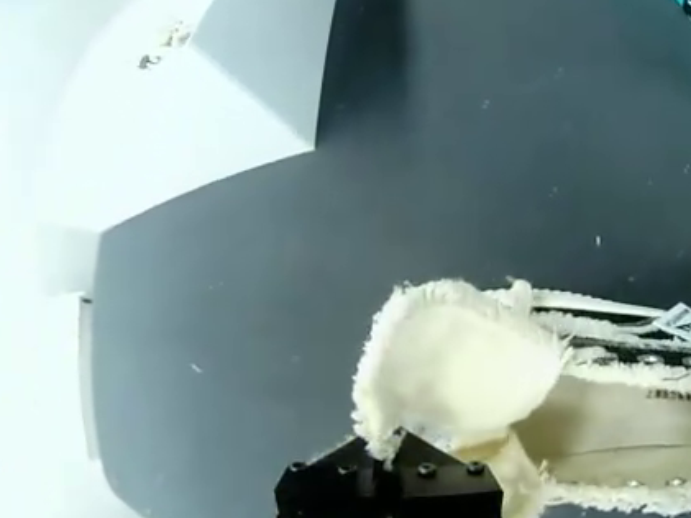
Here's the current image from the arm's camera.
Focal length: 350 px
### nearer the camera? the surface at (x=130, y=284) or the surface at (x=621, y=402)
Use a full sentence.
Comparing the surface at (x=130, y=284) with the surface at (x=621, y=402), the nearer to the camera is the surface at (x=621, y=402).

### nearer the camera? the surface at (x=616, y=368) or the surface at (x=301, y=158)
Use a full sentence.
Comparing the surface at (x=616, y=368) with the surface at (x=301, y=158), the nearer to the camera is the surface at (x=616, y=368).

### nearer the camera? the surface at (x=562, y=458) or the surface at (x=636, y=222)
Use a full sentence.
Comparing the surface at (x=562, y=458) with the surface at (x=636, y=222), the nearer to the camera is the surface at (x=562, y=458).

